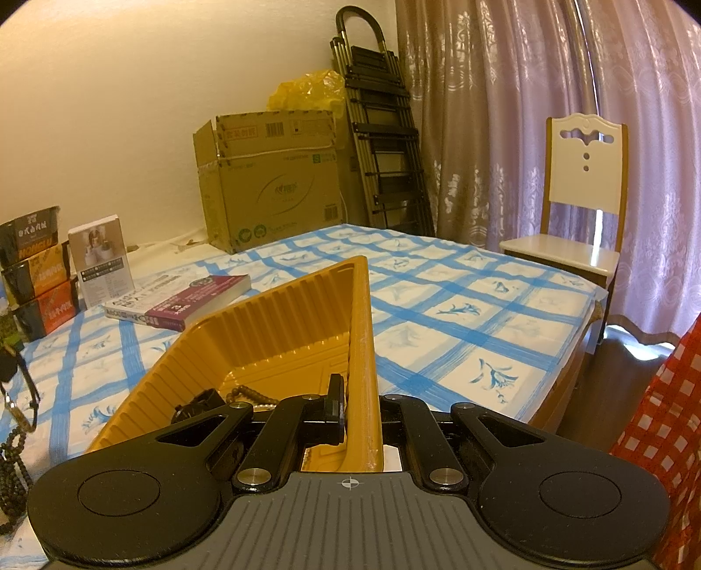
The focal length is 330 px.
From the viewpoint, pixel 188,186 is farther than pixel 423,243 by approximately 357 mm.
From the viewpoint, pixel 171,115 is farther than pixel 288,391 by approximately 764 mm.
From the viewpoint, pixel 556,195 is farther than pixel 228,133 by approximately 345 mm.
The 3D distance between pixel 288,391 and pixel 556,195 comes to 1321 mm.
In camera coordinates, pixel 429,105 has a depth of 1506 mm.
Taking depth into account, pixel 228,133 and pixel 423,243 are 595 mm apart.
